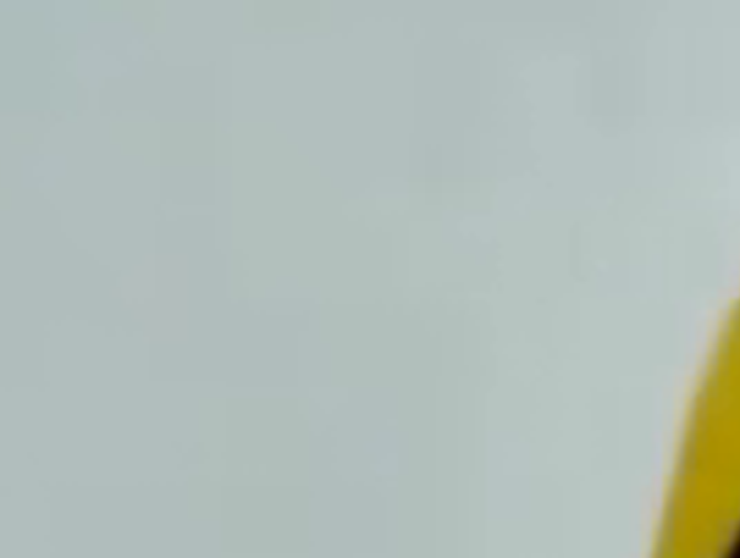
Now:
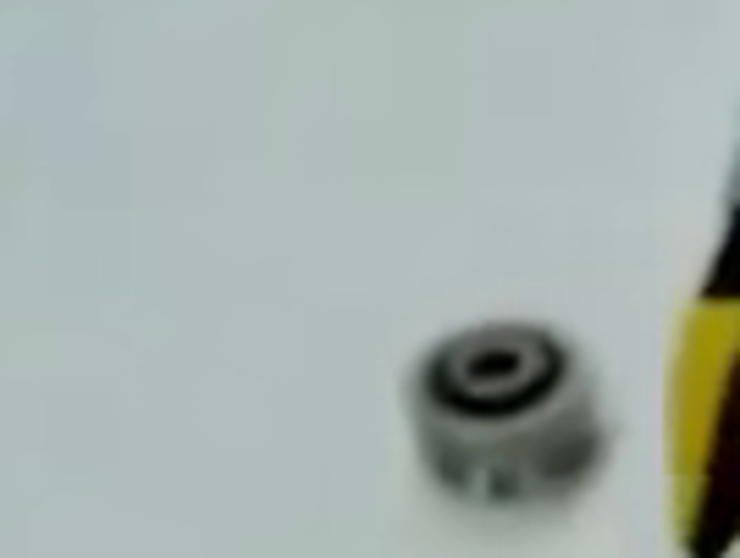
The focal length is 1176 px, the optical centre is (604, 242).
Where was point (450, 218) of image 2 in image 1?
[510, 350]
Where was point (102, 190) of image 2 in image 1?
out of view
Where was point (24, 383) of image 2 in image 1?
out of view
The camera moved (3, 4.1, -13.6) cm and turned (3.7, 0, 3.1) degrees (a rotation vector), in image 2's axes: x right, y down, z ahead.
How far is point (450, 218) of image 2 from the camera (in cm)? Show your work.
Match in image 1: (510, 350)
Lens distortion: small
Corrected for the turn = (510, 350) rotated by (-3.7, 0, -3.1) degrees = (517, 432)
Disparity in y = 432 − 218 = 214 px
Pixels from centre = 432 − 242 = 190 px
Depth = (focal length × move down − pixels from centre × move ahead) / disparity = (1176 × 4.1 − 190 × (-13.6)) / 214 = (4821.6 − (-2584)) / 214 = 7405.6 / 214 = 34.6 cm
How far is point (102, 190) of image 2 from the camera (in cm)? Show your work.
Match in image 1: out of view, so can't triangulate
Depth by eye ≈ 39.0 cm
